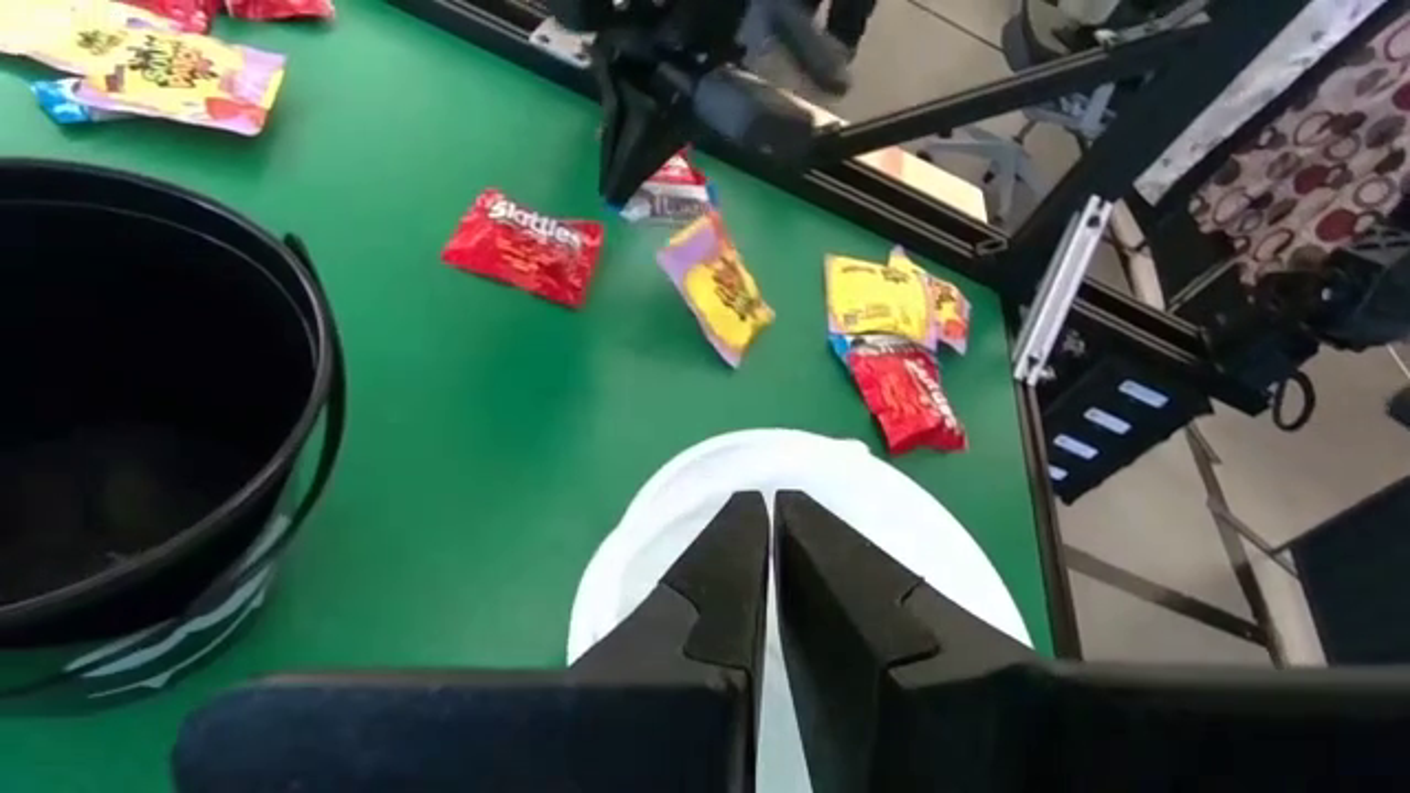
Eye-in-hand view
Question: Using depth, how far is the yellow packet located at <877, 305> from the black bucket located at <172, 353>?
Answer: They're about 0.40 m apart.

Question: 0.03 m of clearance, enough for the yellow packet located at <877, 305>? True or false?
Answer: false

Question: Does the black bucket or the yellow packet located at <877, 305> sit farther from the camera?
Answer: I'd go with the yellow packet.

